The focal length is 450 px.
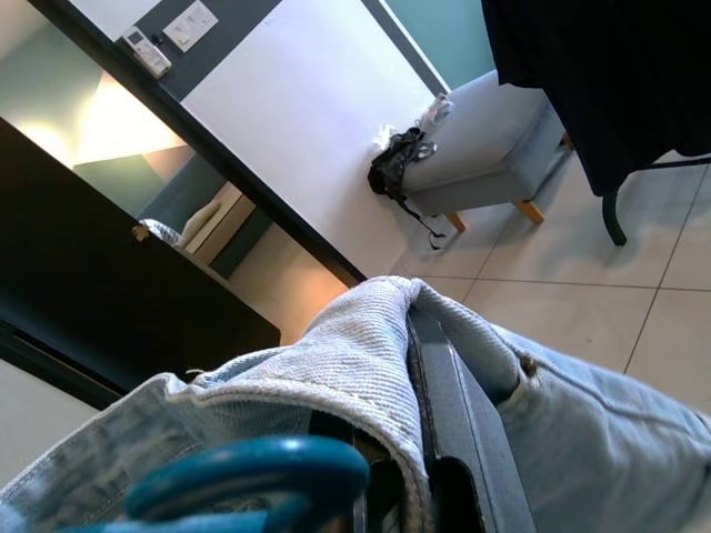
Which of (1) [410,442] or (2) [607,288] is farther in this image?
(2) [607,288]

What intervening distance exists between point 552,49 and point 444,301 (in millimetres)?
885

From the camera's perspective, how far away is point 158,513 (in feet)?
0.252

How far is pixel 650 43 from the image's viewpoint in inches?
31.85

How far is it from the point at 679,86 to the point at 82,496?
1044 mm

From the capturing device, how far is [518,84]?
859 mm

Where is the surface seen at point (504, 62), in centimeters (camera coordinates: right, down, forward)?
(27.6, -36.4, 83.4)

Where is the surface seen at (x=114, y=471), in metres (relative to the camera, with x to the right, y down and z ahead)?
(-0.061, 0.054, 0.115)

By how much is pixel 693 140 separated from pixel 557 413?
3.338 feet

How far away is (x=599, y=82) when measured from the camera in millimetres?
848

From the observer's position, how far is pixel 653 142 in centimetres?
89.6

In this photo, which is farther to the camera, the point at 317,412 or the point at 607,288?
the point at 607,288

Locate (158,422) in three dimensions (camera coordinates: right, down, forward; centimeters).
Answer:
(-4.7, 3.9, 10.8)

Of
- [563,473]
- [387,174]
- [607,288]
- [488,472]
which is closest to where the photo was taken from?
[488,472]

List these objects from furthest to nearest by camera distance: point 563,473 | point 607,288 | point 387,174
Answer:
point 387,174 > point 607,288 > point 563,473

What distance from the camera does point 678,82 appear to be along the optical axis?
2.708 ft

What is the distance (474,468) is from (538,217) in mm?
1382

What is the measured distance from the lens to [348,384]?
0.069 m

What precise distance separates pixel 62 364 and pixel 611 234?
1394 millimetres

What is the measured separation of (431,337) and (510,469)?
0.085ft

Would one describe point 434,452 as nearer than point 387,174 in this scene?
Yes

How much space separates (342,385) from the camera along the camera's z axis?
2.73 inches

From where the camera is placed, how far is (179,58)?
1.223 m
